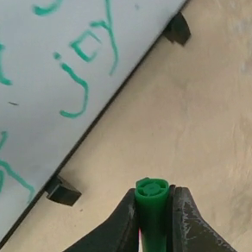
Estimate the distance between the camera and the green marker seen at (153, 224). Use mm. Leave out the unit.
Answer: 133
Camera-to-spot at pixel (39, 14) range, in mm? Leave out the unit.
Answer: 193
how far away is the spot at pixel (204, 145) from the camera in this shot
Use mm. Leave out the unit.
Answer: 332
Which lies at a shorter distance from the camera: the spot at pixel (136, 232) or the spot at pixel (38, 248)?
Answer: spot at pixel (136, 232)
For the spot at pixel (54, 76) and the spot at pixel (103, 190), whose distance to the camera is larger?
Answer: spot at pixel (103, 190)
